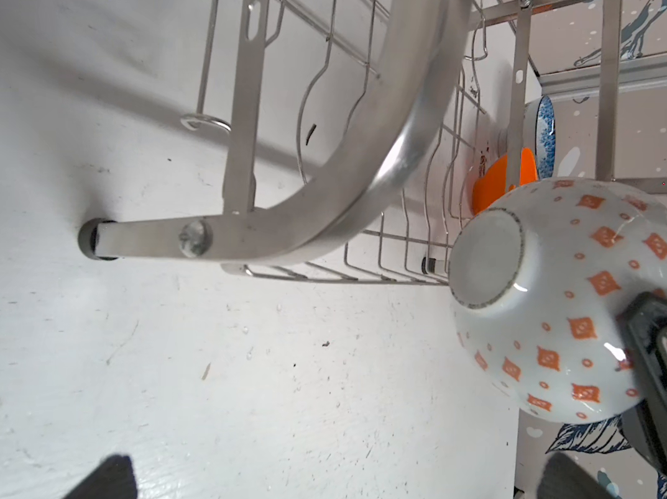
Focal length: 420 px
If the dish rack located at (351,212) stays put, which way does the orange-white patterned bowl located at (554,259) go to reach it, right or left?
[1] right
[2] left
2
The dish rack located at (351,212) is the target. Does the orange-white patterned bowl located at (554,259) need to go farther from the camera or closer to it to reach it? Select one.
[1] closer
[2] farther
1
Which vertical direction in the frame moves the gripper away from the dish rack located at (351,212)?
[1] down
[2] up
1
